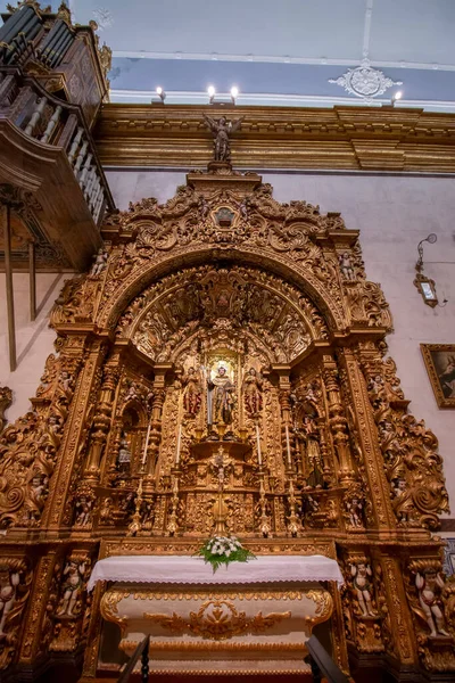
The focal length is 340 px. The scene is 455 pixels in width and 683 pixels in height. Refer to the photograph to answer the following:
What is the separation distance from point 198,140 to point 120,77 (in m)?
5.80

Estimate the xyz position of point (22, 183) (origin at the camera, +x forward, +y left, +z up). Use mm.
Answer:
(4605, 2820, 2164)

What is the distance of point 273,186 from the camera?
777 cm

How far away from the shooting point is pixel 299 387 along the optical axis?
6.45 metres

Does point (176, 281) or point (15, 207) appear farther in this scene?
point (176, 281)

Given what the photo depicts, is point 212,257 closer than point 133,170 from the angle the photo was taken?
Yes

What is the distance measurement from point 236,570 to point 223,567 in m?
0.15

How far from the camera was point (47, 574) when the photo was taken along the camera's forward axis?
400 centimetres

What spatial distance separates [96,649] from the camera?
3.98m

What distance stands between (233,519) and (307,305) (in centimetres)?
395

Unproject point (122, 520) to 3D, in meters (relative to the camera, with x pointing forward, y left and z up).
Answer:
(5.36, 1.68, -2.87)

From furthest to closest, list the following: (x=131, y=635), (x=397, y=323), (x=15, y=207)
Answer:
(x=397, y=323), (x=15, y=207), (x=131, y=635)

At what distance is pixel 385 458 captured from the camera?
473 centimetres

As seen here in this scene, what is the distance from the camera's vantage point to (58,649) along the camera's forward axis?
12.4 feet

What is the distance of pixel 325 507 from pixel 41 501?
4028 millimetres

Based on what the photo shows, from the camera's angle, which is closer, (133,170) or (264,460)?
(264,460)

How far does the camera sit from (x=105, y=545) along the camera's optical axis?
4.32 metres

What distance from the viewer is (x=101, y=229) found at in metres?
6.52

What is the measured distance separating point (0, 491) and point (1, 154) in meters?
4.40

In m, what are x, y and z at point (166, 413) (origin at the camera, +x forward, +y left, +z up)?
(6.44, 1.17, -1.39)

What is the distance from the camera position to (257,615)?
3729 mm

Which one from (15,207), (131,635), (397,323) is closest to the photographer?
(131,635)

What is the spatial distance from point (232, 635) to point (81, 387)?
3.76m
